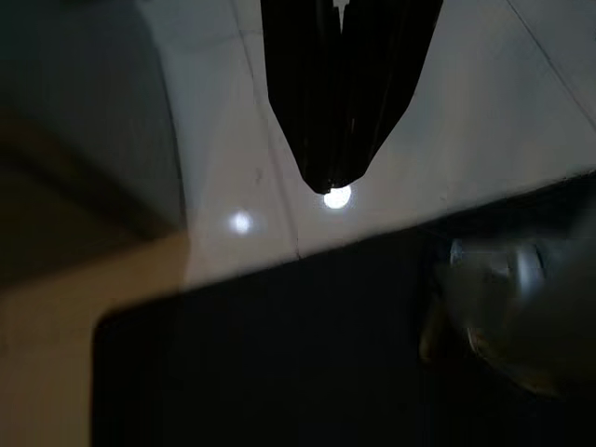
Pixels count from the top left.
- the point at 185,152 ↔ the point at 318,253 distance (centimetres): 37
- the point at 125,299 camera range (centimetres): 75
- lens-to-point at 318,253 distance (centimetres): 68
